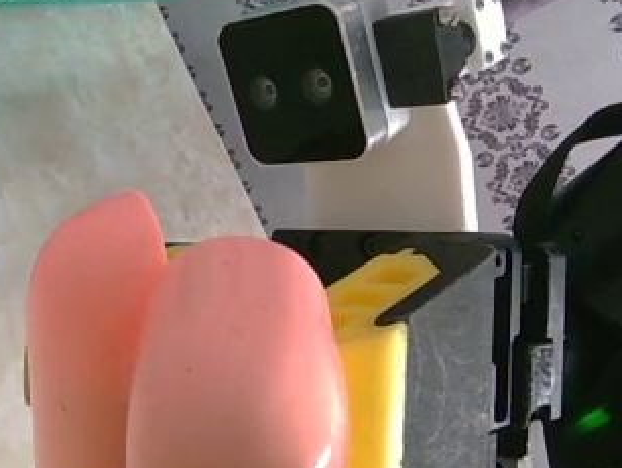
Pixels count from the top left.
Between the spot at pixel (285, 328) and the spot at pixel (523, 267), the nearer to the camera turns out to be the spot at pixel (285, 328).
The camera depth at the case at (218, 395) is seven centimetres.
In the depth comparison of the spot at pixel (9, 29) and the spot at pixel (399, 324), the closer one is the spot at pixel (399, 324).
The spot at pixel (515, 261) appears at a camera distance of nineteen centimetres.
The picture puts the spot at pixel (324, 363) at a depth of eight centimetres.
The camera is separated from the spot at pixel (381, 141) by twenty-one centimetres.
